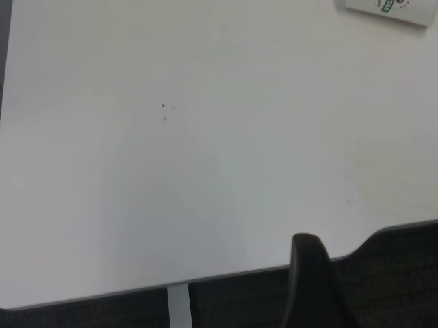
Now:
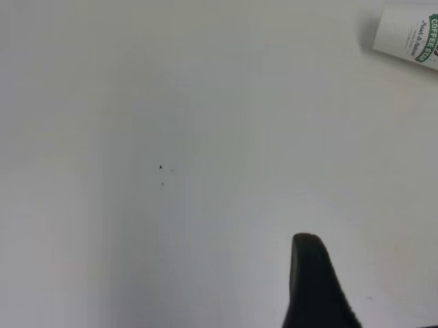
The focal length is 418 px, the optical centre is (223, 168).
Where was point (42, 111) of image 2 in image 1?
[63, 64]
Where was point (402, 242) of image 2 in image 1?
[381, 159]
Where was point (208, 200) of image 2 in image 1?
[207, 131]
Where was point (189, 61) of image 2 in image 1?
[191, 22]
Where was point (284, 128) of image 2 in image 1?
[274, 72]
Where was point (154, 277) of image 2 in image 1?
[159, 193]
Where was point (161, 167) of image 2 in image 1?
[163, 105]
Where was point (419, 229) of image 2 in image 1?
[396, 148]
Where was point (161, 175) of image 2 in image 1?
[166, 112]
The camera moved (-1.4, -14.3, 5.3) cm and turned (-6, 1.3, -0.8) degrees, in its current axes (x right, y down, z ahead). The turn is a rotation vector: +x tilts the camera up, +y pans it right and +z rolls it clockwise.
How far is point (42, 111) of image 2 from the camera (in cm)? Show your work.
In image 1: (63, 64)
Lens distortion: small
Corrected for the turn = (63, 64) rotated by (6, -1.3, 0.8) degrees = (48, 12)
Shift in y = 12 − 111 = -99 px
Pixels from centre = 12 − 168 = -156 px
Depth = (focal length × move down − pixels from centre × move ahead) / shift = (418 × (-14.3) − (-156) × 5.3) / (-99) = (-5977.4 − (-826.8)) / (-99) = -5150.6 / (-99) = 52.0 cm
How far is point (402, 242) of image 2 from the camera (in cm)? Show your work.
In image 1: (381, 159)
Lens distortion: small
Corrected for the turn = (381, 159) rotated by (6, -1.3, 0.8) degrees = (372, 117)
Shift in y = 117 − 242 = -125 px
Pixels from centre = 117 − 168 = -51 px
Depth = (focal length × move down − pixels from centre × move ahead) / shift = (418 × (-14.3) − (-51) × 5.3) / (-125) = (-5977.4 − (-270.3)) / (-125) = -5707.1 / (-125) = 45.7 cm
